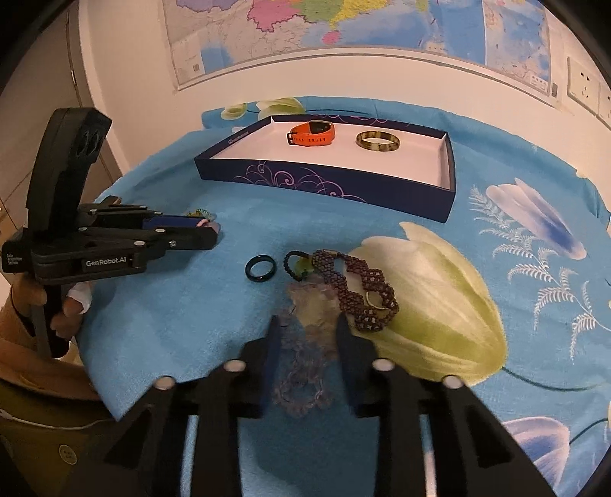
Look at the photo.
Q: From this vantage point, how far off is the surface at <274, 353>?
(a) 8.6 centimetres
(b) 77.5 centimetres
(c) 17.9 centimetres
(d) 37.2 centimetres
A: (a) 8.6 centimetres
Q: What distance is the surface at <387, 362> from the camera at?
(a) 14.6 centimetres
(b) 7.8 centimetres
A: (b) 7.8 centimetres
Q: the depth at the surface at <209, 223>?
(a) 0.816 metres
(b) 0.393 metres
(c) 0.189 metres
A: (c) 0.189 metres
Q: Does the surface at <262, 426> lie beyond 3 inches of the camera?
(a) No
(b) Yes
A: (b) Yes
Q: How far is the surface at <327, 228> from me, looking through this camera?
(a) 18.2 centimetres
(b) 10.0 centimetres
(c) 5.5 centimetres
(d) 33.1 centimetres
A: (a) 18.2 centimetres
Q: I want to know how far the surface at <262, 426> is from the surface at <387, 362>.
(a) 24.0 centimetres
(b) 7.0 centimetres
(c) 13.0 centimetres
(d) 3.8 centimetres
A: (b) 7.0 centimetres
